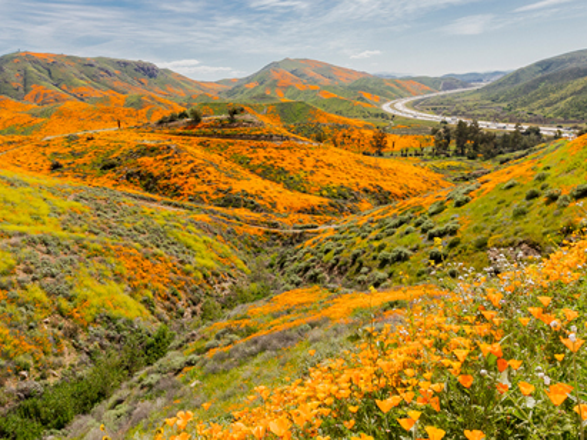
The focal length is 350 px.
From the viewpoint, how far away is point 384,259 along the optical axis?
23.4 meters

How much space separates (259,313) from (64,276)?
1061cm

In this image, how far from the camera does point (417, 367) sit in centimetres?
399

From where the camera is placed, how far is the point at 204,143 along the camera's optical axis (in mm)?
69086

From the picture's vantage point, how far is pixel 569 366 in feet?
11.2

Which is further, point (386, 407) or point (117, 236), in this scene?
point (117, 236)

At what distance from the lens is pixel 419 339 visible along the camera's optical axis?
455 centimetres

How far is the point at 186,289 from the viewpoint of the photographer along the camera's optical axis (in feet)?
73.1

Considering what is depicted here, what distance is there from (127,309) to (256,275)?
13.5m

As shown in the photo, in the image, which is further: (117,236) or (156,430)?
(117,236)

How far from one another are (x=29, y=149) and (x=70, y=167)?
13.9 m

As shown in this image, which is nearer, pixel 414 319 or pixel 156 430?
pixel 414 319

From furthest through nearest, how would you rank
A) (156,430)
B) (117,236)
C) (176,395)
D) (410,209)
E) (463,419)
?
(410,209) > (117,236) > (176,395) > (156,430) > (463,419)

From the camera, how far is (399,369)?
396 centimetres

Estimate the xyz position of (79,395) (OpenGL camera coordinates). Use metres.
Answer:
(-8.26, -6.71, -12.00)

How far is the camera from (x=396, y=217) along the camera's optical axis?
30.7 metres

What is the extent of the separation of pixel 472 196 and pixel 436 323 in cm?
2454

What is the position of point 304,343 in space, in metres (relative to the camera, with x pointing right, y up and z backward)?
(0.22, -3.89, -11.08)

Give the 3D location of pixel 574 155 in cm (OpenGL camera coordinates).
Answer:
(1579, 376, -2304)

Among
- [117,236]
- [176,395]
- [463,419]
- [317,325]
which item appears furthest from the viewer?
[117,236]

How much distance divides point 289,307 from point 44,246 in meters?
14.8

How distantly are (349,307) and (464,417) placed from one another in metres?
11.4

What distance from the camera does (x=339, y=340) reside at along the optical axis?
9248 millimetres
